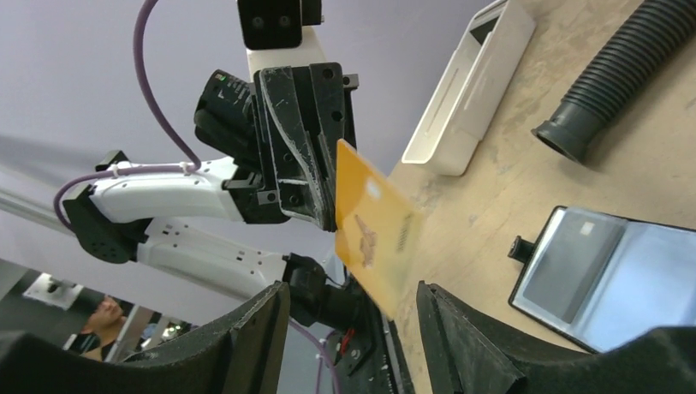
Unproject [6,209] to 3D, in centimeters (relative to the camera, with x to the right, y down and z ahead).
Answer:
(-67.6, 2.5, 74.7)

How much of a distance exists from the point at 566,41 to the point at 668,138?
0.722ft

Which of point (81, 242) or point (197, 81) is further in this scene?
point (197, 81)

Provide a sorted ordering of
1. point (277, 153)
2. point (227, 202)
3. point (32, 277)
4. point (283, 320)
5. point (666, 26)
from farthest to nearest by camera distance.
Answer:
1. point (32, 277)
2. point (227, 202)
3. point (666, 26)
4. point (277, 153)
5. point (283, 320)

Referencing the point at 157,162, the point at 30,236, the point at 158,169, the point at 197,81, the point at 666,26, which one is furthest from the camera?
the point at 30,236

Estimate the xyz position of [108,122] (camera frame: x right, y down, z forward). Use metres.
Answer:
(-0.481, -0.148, 0.756)

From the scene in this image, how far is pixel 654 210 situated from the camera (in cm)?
26.3

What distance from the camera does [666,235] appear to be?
239 mm

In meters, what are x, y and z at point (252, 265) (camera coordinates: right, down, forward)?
(-0.138, 0.099, 0.542)

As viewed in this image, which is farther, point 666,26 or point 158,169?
point 158,169

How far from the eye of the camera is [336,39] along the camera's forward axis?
0.703 m

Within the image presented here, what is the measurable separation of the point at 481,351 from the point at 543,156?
37.7 centimetres

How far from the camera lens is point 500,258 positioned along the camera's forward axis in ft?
1.256

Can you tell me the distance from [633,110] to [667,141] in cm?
5.3

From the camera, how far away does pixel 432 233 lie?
0.525 meters

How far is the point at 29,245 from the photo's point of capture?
95.9cm

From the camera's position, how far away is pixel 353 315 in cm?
58.8

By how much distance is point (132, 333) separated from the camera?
1.171 meters

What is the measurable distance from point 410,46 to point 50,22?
2.141 feet

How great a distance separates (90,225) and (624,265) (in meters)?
0.542

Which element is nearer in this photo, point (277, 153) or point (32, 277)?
point (277, 153)

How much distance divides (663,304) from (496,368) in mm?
237

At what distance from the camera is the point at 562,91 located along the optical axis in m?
0.410
